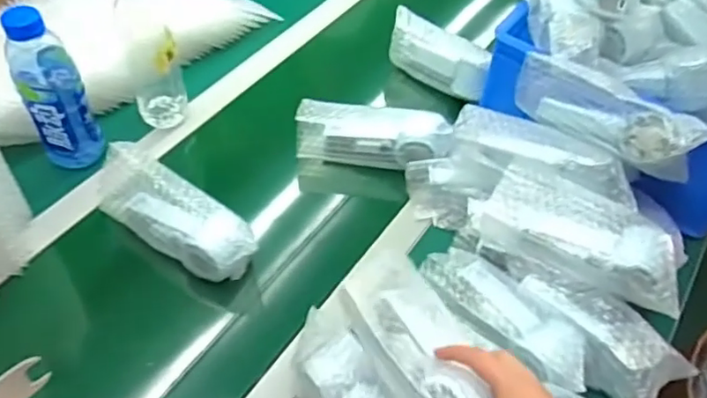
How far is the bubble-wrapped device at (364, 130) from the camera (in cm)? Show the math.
Edges: (297, 129), (451, 143)
Physical size ≈ 20.7 cm
Size in the image = sqrt((451 - 297)^2 + (143 - 129)^2) = 155 px
Focal length ≈ 600 px
Depth = focal length * physical size / size in the image = 600 * 20.7 / 155 = 80.1 cm
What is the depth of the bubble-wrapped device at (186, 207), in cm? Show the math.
Edges: (103, 165), (248, 267)
Physical size ≈ 20.3 cm
Size in the image = sqrt((248 - 103)^2 + (267 - 165)^2) = 177 px
Depth = focal length * physical size / size in the image = 600 * 20.3 / 177 = 68.8 cm
